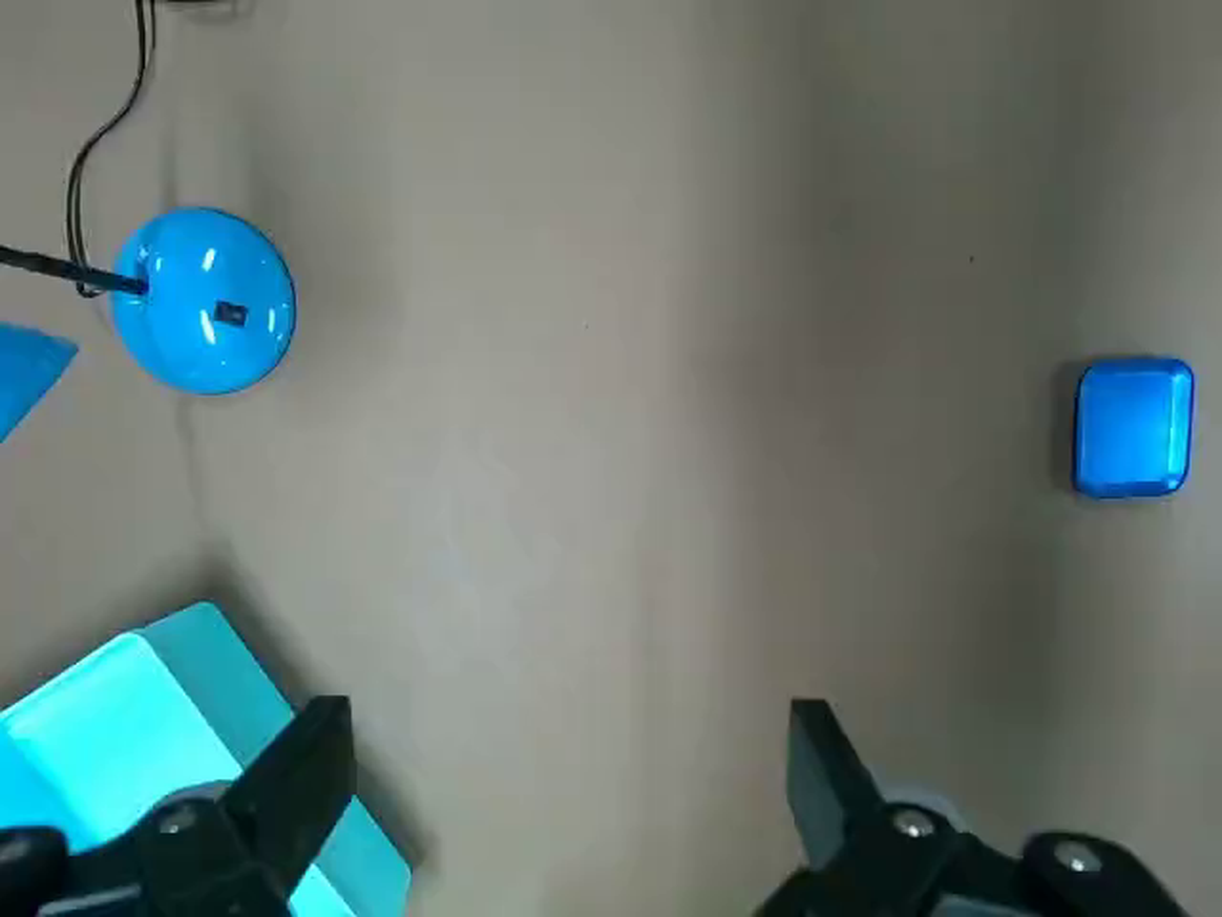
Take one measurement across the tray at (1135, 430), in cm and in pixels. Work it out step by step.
Actual span ≈ 10.5 cm
Edges: (1135, 358), (1135, 495)
Span in the image = 495 - 358 = 137 px
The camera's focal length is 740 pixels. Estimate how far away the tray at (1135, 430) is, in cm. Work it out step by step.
Depth = focal length × actual span / span in the image = 740 × 10.5 / 137 = 56.7 cm
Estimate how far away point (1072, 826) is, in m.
0.640
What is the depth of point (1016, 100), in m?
0.553
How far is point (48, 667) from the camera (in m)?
0.628
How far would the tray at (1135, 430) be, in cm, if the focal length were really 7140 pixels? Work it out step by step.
Depth = focal length × actual span / span in the image = 7140 × 10.5 / 137 = 547.2 cm
